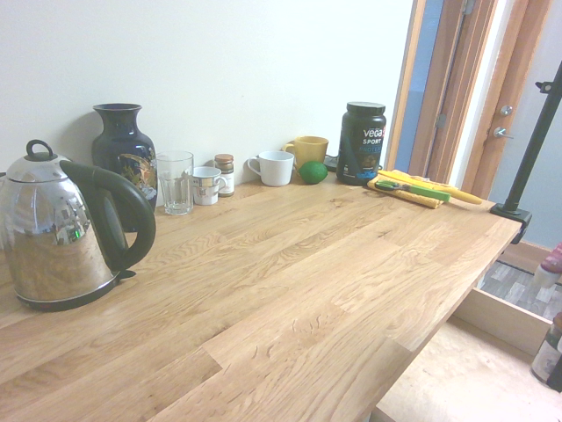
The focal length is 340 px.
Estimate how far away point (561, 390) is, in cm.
46.5
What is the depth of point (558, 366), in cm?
45.4
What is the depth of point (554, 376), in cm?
46.5
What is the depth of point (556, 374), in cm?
46.1
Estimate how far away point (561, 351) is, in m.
0.390
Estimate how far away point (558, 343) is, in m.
0.391
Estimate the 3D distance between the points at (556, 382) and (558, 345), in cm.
12.3
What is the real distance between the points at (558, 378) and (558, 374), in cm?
0.7
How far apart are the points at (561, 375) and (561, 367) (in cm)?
1.5
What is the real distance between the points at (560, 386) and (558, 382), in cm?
0.5
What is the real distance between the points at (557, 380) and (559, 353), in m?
0.110
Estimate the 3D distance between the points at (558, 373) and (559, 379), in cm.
1.0
